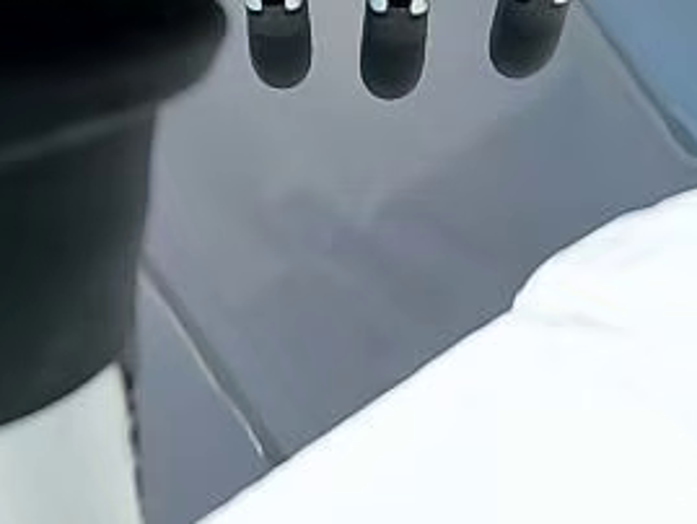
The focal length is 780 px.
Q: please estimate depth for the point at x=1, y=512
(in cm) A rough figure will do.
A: Maybe 7cm.
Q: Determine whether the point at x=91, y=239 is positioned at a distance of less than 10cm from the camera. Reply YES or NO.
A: YES
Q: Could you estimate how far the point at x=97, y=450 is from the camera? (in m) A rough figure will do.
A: Approximately 0.07m.
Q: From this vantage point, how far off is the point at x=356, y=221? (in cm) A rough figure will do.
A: Maybe 115cm.
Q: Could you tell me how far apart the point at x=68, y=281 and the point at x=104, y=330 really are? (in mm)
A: About 8mm apart.
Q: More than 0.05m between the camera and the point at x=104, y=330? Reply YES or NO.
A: YES
